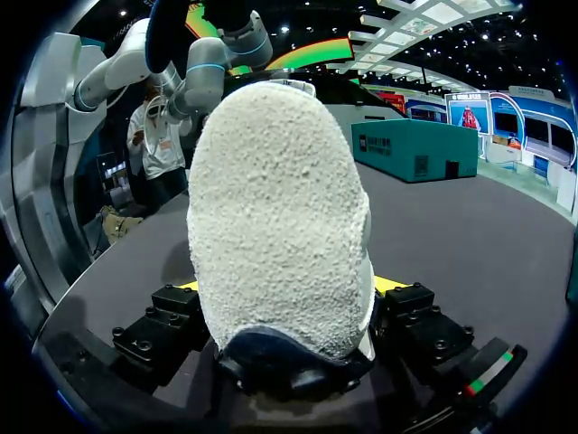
Query: Between the point at (280,246) and the point at (401,282), how far is it? (Unit: cm) Use a full sentence.
Result: As the crow flies, the point at (401,282) to the point at (280,246) is 13.0 cm.
Query: Along the optical axis, what's the offset from the point at (190,278) to the point at (141,246)? (Unit: cm) Use a full sentence.
Result: How much farther the point at (141,246) is than the point at (190,278) from the camera: 7.2 cm.
Query: If I drew a straight line from the point at (376,76) to the point at (190,278), how long would it be? (Unit: cm) Use a full sentence.
Result: In the real scene, the point at (376,76) and the point at (190,278) are separated by 727.7 cm, point to point.
